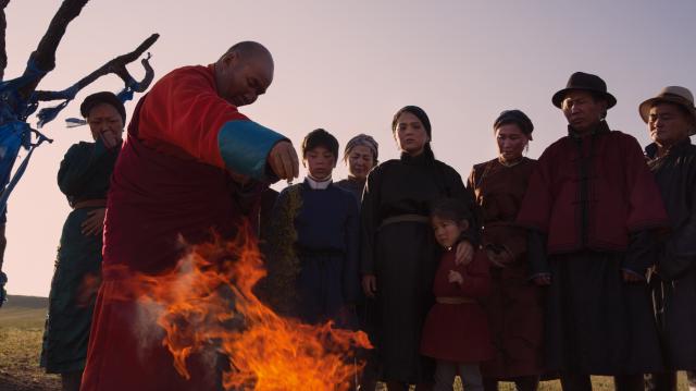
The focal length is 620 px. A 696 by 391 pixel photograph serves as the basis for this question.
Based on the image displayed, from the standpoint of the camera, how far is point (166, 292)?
2742mm

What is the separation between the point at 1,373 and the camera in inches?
329

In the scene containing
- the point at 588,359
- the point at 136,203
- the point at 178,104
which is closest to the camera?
the point at 178,104

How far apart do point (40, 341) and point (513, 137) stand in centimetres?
1121

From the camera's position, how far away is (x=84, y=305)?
5.18 meters

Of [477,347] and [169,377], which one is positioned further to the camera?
[477,347]

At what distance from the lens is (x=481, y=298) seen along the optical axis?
5133 mm

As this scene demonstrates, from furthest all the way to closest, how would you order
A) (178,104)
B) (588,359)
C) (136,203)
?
(588,359)
(136,203)
(178,104)

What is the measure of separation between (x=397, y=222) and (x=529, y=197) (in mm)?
1155

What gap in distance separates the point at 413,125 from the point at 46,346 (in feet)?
12.1

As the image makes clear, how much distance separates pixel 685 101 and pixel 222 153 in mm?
4514

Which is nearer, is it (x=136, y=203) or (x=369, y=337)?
(x=136, y=203)

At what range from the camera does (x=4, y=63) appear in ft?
22.2

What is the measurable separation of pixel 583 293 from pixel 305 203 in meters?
2.49

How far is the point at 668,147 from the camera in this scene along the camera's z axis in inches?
207

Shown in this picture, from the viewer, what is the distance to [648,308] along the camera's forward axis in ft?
15.5

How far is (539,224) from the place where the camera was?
513cm

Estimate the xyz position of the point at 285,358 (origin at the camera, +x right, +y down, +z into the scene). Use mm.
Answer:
(-330, 860, 3264)

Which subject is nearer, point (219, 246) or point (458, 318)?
point (219, 246)

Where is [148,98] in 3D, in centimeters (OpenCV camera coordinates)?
(-82, -40, 254)

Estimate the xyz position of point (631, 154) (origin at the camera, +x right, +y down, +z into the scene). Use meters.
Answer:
(2.29, -0.33, 5.00)

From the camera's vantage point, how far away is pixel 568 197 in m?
5.07

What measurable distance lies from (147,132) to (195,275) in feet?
2.18
